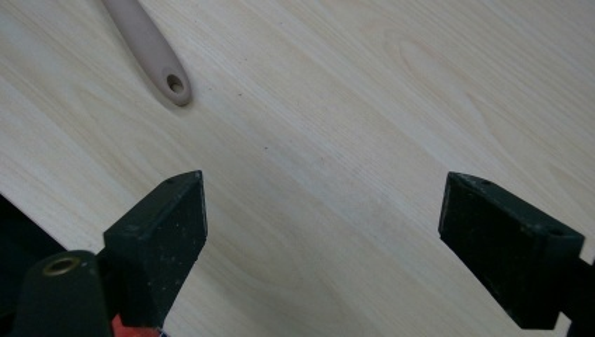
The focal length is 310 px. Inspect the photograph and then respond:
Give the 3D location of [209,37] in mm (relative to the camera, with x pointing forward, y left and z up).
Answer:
(208, 59, 91)

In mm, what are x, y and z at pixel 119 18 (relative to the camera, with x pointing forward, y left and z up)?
(195, 114, 97)

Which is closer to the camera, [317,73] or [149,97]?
[149,97]

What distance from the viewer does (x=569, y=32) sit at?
0.294 metres

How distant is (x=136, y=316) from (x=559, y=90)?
1.151 feet

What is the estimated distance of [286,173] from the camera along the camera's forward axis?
19.2cm

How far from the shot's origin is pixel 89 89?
18.1cm

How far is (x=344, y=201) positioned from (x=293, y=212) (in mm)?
34

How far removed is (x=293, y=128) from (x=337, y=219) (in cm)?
6.5

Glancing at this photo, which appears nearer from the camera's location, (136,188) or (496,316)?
(136,188)

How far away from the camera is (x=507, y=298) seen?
73 mm

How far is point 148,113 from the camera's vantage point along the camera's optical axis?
184 mm

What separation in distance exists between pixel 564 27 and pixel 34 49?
439 mm

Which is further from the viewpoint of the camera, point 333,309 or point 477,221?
point 333,309

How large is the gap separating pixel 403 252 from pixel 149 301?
0.163m

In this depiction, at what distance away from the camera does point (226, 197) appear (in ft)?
0.590

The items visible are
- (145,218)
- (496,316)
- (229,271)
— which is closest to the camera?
(145,218)

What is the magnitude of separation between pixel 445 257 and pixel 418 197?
0.139 feet

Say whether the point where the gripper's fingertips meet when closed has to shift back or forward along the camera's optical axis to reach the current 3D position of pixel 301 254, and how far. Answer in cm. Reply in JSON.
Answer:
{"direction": "forward", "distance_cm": 6.7}

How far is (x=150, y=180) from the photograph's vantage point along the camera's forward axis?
17.4cm

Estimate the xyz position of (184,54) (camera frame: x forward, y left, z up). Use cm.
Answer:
(20.0, 7.4, 7.6)

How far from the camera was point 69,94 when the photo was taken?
17.8cm

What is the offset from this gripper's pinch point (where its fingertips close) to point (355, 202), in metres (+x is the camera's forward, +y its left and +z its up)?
(0.084, -0.029, -0.013)

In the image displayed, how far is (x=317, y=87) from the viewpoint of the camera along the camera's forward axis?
0.215 metres

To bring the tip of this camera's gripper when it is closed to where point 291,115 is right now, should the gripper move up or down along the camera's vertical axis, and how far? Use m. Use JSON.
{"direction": "up", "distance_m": 0.044}

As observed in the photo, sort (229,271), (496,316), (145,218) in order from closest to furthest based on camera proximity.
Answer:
(145,218) < (229,271) < (496,316)

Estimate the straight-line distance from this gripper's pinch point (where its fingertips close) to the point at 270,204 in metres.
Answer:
0.077
